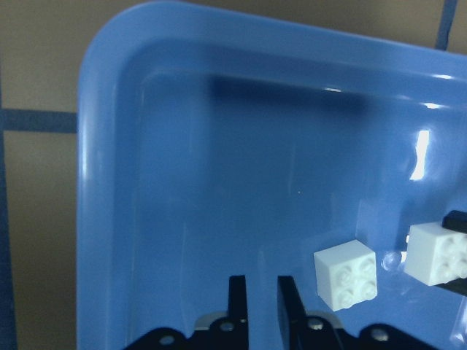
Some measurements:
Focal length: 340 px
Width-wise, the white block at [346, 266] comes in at 3.6 centimeters.
